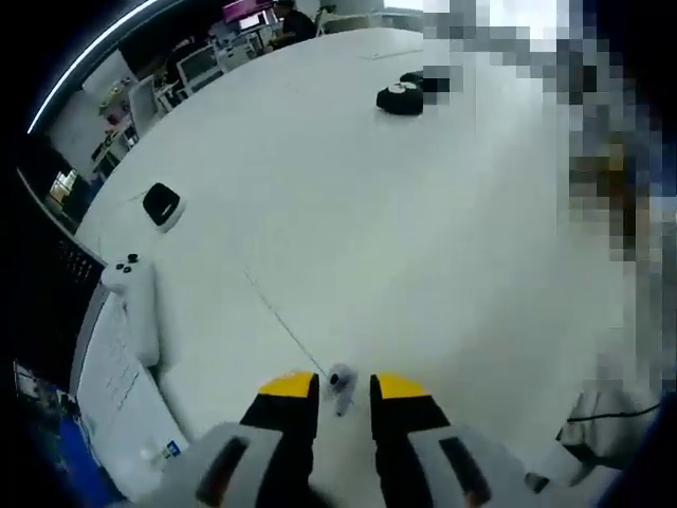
[request] Depth of point (198,147) minus depth of point (424,166) in inches? Roughly is fine.
[reply] 3
[request] Say the depth of point (496,350). In inches, please. Roughly is fine.
[reply] 5
[request] Guess how far point (505,365) is from the lens. In inches, please. Roughly is fine.
[reply] 5
